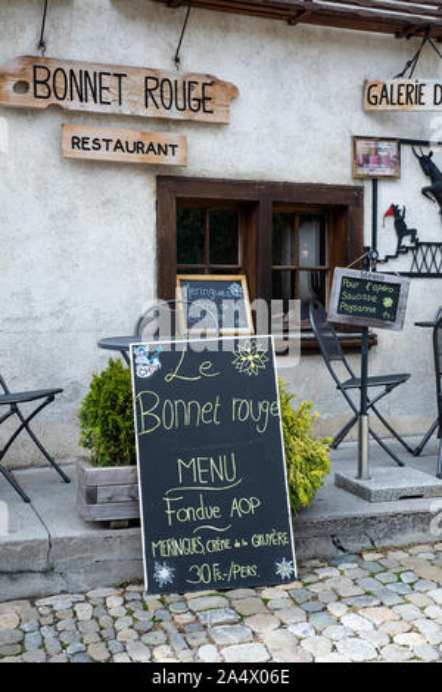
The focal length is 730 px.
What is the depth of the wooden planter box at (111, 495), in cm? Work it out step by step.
Edge pixels: (76, 492), (138, 492)
Physical size: about 31.5 cm
Size in pixels = 138 - 76 = 62 px
Distance = focal length * physical size / size in pixels = 730 * 31.5 / 62 = 370.9 cm
